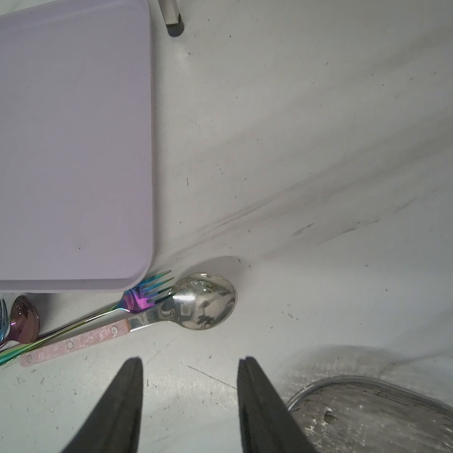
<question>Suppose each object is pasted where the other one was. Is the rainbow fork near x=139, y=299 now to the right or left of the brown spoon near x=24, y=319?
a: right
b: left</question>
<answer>b</answer>
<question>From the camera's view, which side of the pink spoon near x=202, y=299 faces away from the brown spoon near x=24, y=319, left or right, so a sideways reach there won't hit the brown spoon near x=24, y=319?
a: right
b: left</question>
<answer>a</answer>
